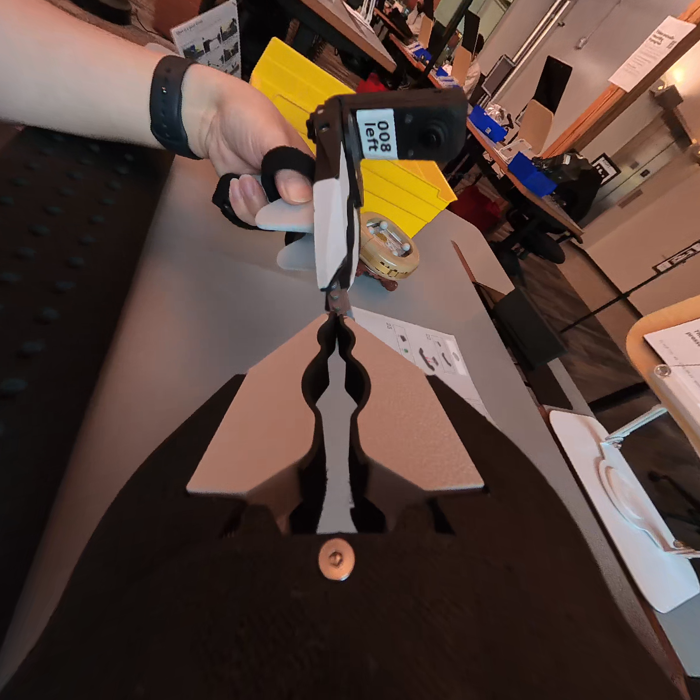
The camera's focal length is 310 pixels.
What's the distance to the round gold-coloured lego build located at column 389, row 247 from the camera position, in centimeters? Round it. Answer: 38 centimeters
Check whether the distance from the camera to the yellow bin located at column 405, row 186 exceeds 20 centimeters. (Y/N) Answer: Y
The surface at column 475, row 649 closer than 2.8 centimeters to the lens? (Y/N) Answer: N
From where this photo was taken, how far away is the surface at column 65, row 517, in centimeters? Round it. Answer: 15 centimeters
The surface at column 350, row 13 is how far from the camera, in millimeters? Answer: 1456 millimeters
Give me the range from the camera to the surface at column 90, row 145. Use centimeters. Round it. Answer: 25 centimeters
